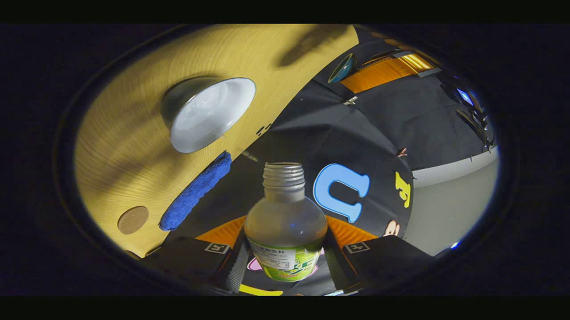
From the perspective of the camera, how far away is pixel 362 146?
57.9 cm

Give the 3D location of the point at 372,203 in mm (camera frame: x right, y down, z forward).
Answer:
(427, 221, 572)

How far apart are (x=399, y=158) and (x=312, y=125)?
49.6 centimetres

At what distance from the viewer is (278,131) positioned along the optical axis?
2.096 feet

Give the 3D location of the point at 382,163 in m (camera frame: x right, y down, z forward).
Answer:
(0.468, 0.000, 0.567)

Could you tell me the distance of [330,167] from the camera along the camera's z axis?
23.29 inches

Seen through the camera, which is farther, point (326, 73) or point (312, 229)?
point (326, 73)

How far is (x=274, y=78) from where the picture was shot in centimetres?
25.4

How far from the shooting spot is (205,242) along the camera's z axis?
0.07 metres

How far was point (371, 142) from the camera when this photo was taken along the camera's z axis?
1.879 feet

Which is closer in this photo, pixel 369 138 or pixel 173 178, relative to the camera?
pixel 173 178

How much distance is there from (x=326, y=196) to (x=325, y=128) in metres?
0.34

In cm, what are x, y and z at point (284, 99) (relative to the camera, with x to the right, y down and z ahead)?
(-0.6, -27.9, 49.1)

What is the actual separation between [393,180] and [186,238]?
794mm

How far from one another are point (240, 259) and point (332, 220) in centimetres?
8.6

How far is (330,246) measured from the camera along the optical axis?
8.3cm

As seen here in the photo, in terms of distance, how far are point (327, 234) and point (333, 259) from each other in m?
0.03

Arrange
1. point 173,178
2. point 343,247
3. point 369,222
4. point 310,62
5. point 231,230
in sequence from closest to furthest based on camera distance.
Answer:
point 343,247, point 231,230, point 173,178, point 310,62, point 369,222

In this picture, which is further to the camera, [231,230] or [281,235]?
[231,230]

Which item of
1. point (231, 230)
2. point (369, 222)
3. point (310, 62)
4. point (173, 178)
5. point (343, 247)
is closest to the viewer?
point (343, 247)

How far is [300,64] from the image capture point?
304 millimetres

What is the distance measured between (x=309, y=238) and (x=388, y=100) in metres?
0.81

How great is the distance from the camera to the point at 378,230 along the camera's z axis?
1.855 ft
